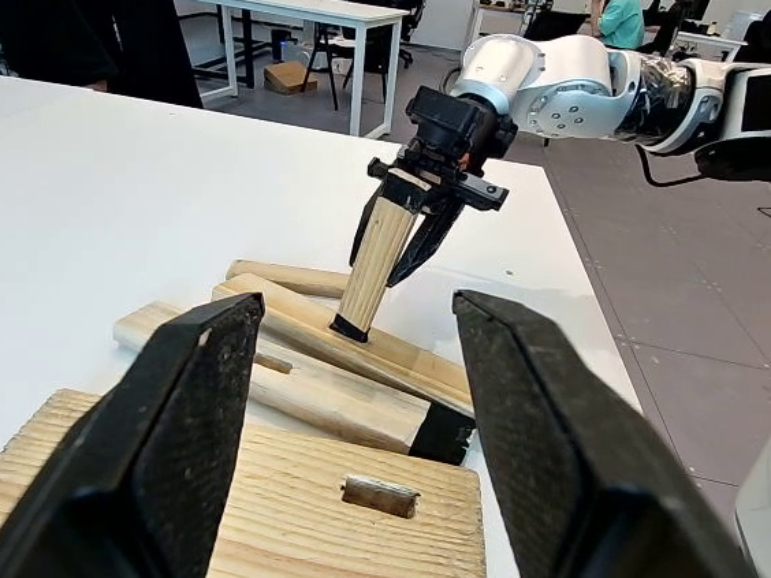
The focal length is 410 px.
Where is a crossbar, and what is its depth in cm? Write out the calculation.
Pixel: (375, 265)
Opposite edges: (355, 329), (397, 205)
Apparent size = √((397 - 355)² + (329 - 205)²) = 131 px
Actual size ≈ 8.7 cm
Distance from the camera = focal length × actual size / apparent size = 410 × 8.7 / 131 = 27.2 cm
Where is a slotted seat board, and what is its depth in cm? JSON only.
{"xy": [308, 529], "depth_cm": 19.2}
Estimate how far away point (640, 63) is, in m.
0.294
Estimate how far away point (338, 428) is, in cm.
24.5
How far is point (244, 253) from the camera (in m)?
0.395
